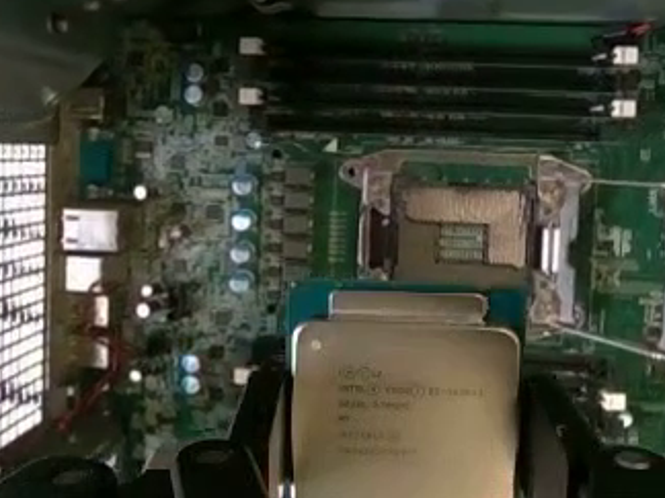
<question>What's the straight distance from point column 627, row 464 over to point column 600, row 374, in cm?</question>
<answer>23.6</answer>
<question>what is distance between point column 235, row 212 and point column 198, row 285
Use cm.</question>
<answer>3.8</answer>
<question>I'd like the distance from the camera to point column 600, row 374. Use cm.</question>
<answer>32.7</answer>
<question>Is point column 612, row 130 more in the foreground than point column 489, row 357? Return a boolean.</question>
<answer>False</answer>
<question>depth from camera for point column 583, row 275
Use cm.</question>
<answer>33.4</answer>
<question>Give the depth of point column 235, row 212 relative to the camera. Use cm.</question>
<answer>34.5</answer>
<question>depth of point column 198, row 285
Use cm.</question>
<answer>35.6</answer>
